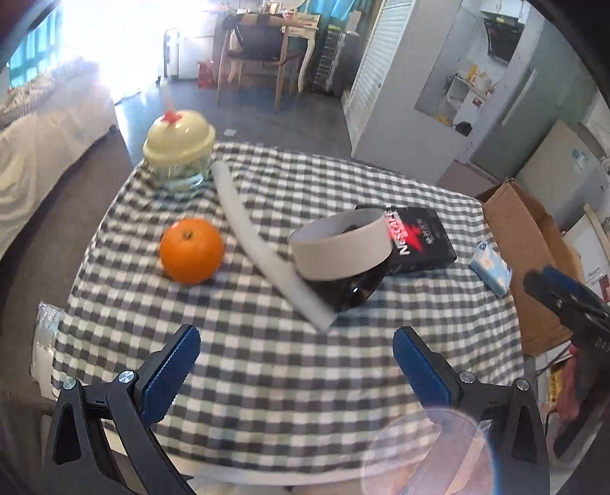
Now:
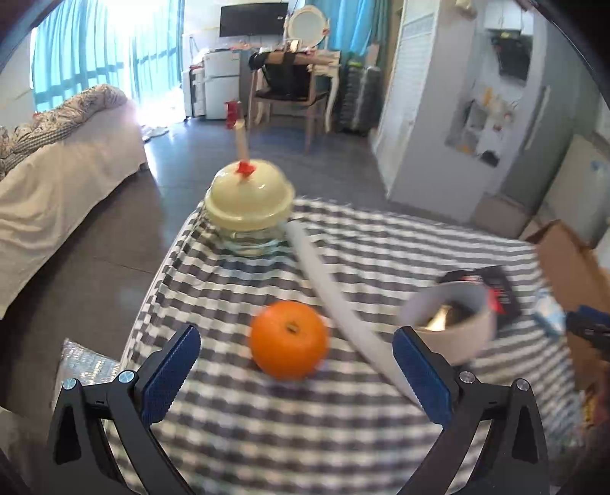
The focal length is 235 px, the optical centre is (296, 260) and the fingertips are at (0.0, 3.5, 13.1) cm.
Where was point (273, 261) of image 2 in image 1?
[196, 193]
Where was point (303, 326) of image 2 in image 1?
[196, 233]
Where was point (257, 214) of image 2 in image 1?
[179, 152]
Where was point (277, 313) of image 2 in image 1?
[180, 225]
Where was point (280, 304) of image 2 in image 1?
[187, 221]
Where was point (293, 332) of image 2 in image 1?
[187, 238]
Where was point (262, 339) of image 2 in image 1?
[166, 247]
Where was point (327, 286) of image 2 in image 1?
[236, 211]
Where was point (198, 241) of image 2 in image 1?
[139, 181]
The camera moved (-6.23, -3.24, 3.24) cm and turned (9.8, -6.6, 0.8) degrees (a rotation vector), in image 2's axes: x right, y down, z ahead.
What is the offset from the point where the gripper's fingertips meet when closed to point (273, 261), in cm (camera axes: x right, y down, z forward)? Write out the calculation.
Same point in image 1: (196, 193)
Lens distortion: too large to triangulate
Depth ~ 22.8 cm
Right of the camera = (x - centre x) * depth / focal length = (273 - 296) * 22.8 / 235 = -2.2 cm
Down from the camera = (y - centre y) * depth / focal length = (261 - 260) * 22.8 / 235 = 0.1 cm
From the fingertips = (right, down, depth) - fingertips = (-2.2, 0.1, 22.8) - (0.0, 3.5, 13.1) = (-2.2, -3.4, 9.7) cm
Would closing now pinch that exact spot? no
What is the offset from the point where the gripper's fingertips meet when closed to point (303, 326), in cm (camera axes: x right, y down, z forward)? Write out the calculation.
Same point in image 1: (196, 233)
Lens distortion: too large to triangulate
Depth ~ 14.7 cm
Right of the camera ~ 0.5 cm
Down from the camera ~ 4.3 cm
From the fingertips = (right, down, depth) - fingertips = (0.5, 4.3, 14.7) - (0.0, 3.5, 13.1) = (0.5, 0.8, 1.6) cm
Would closing now pinch that exact spot? maybe
